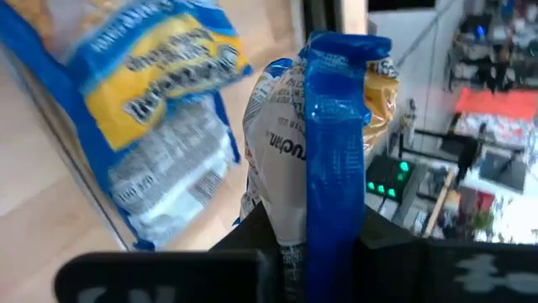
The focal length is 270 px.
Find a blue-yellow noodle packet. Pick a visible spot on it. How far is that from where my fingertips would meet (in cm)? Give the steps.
Where the fingertips would meet: pixel (295, 198), depth ≈ 10.9 cm
Blue-yellow noodle packet: pixel (133, 77), depth ≈ 14.5 cm
Ahead = object depth - fingertip depth = 14.5 - 10.9 = 3.6 cm
Right of the fingertips ≈ -8.4 cm
Down from the fingertips ≈ -5.9 cm
Distance = sqrt(ahead^2 + right^2 + down^2) = sqrt(3.6^2 + (-8.4)^2 + (-5.9)^2) = 10.9 cm
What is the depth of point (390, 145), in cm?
418.0
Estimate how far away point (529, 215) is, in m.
3.30
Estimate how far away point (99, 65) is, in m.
0.14
